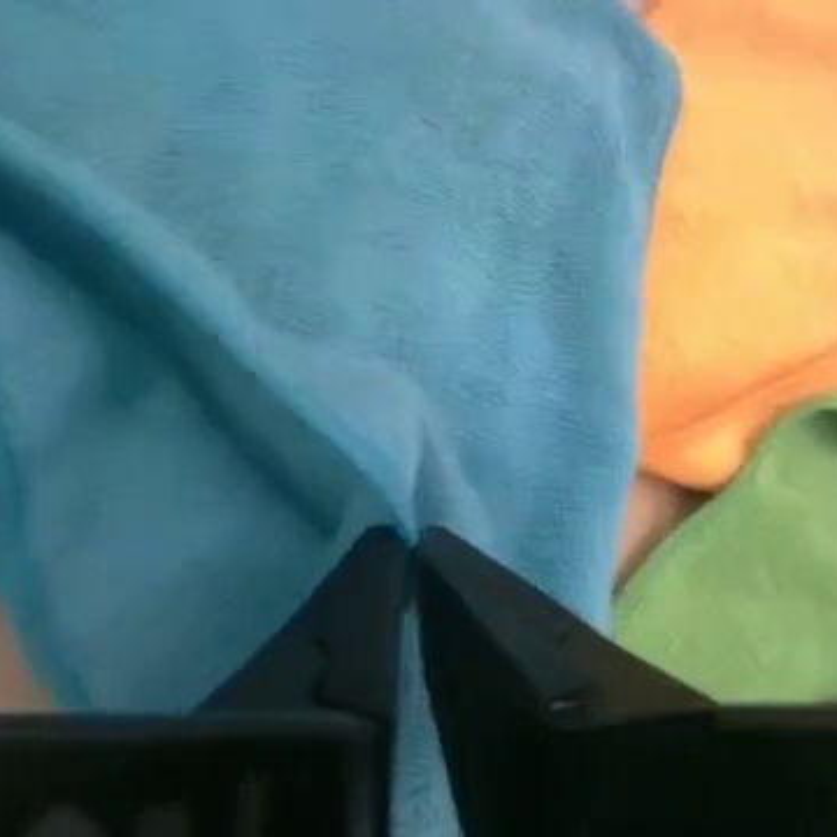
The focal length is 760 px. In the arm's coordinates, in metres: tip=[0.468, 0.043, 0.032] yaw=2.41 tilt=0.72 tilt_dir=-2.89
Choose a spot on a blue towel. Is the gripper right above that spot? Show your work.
Blue towel: at (401, 494)
Where the gripper would land: (323, 557)
Offset right in the image ~ 0.002 m
Offset up in the image ~ 0.008 m
Image right, in the arm's axes = (cos(yaw), sin(yaw)) = (cos(2.41), sin(2.41)) = (-0.744, 0.668)
Image up, in the arm's axes = (-sin(yaw), cos(yaw)) = (-0.668, -0.744)
Move = offset right * image right + offset up * image up = 0.002 * (-0.744, 0.668) + 0.008 * (-0.668, -0.744) = (-0.007, -0.005) m
New position = tip + move = (0.468, 0.043) + (-0.007, -0.005) = (0.461, 0.038) m
Distance to move = sqrt((-0.007)**2 + (-0.005)**2) = 0.009 m
Lined up (within 0.02 m)? 0.009 < 0.02, so yes
